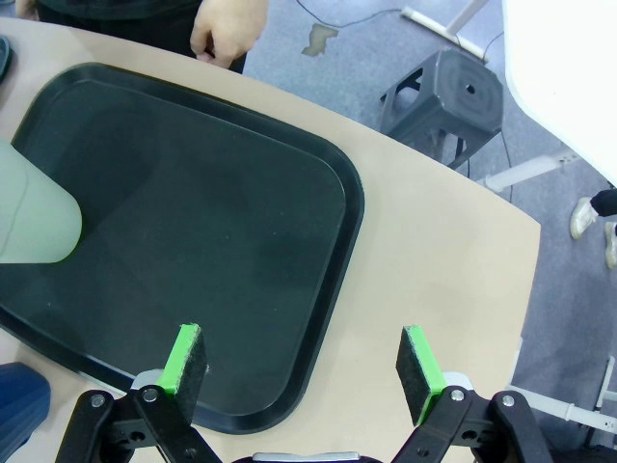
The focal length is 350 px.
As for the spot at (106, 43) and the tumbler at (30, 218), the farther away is the spot at (106, 43).
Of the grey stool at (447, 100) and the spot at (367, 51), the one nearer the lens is the grey stool at (447, 100).
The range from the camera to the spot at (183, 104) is 11.3 inches.
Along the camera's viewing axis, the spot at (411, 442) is 2.9 inches out.
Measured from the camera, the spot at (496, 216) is 13.7 inches away.
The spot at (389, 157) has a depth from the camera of 12.9 inches.
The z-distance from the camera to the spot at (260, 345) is 11.0 inches.
